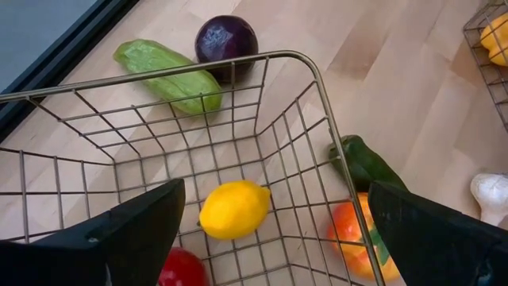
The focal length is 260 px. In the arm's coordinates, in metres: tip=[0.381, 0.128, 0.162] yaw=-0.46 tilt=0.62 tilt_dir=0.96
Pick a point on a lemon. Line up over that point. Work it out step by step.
Lemon: at (234, 208)
Going straight down, the gripper lands at: (253, 203)
Error right in the picture ~ -0.018 m
Error up in the picture ~ -0.004 m
Picture right, in the arm's axes = (cos(yaw), sin(yaw)) = (cos(-0.46), sin(-0.46)) = (0.896, -0.444)
Picture up, in the arm's axes = (-sin(yaw), cos(yaw)) = (0.444, 0.896)
Move = error right * picture right + error up * picture up = -0.018 * (0.896, -0.444) + (-0.004) * (0.444, 0.896) = (-0.018, 0.004) m
New position = tip + move = (0.381, 0.128) + (-0.018, 0.004) = (0.363, 0.132) m
Length of the move = sqrt((-0.018)**2 + 0.004**2) = 0.018 m
Already lined up (within 0.02 m)? 0.018 < 0.02, so yes
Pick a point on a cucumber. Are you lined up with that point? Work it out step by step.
Cucumber: at (164, 86)
Going straight down, the gripper lands at: (253, 203)
Error right in the picture ~ -0.093 m
Error up in the picture ~ 0.120 m
Picture right, in the arm's axes = (cos(yaw), sin(yaw)) = (cos(-0.46), sin(-0.46)) = (0.896, -0.444)
Picture up, in the arm's axes = (-sin(yaw), cos(yaw)) = (0.444, 0.896)
Move = error right * picture right + error up * picture up = -0.093 * (0.896, -0.444) + 0.120 * (0.444, 0.896) = (-0.030, 0.149) m
New position = tip + move = (0.381, 0.128) + (-0.030, 0.149) = (0.351, 0.277) m
Length of the move = sqrt((-0.030)**2 + 0.149**2) = 0.152 m
Lined up (within 0.02 m)? 0.152 >= 0.02, so no
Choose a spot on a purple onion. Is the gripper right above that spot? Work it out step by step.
Purple onion: at (226, 40)
Going straight down, the gripper lands at: (253, 203)
Error right in the picture ~ -0.030 m
Error up in the picture ~ 0.170 m
Picture right, in the arm's axes = (cos(yaw), sin(yaw)) = (cos(-0.46), sin(-0.46)) = (0.896, -0.444)
Picture up, in the arm's axes = (-sin(yaw), cos(yaw)) = (0.444, 0.896)
Move = error right * picture right + error up * picture up = -0.030 * (0.896, -0.444) + 0.170 * (0.444, 0.896) = (0.049, 0.166) m
New position = tip + move = (0.381, 0.128) + (0.049, 0.166) = (0.430, 0.294) m
Length of the move = sqrt(0.049**2 + 0.166**2) = 0.173 m
Lined up (within 0.02 m)? 0.173 >= 0.02, so no
